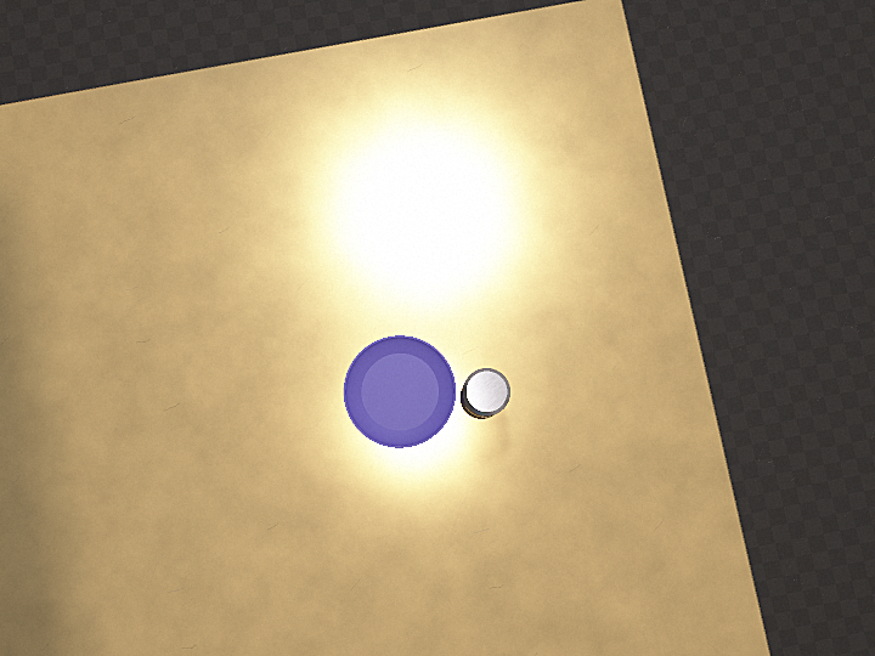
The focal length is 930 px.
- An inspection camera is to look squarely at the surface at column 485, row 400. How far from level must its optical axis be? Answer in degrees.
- 90 degrees
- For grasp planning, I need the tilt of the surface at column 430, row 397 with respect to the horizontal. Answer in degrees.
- 0 degrees
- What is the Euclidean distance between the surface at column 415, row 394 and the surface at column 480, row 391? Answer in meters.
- 0.151 metres
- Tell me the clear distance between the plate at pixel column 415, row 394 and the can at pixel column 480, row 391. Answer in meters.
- 0.005 metres
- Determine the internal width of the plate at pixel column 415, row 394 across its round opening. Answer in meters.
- 0.134 metres
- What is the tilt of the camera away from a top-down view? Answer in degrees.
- 7 degrees
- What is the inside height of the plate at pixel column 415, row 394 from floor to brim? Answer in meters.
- 0.010 metres
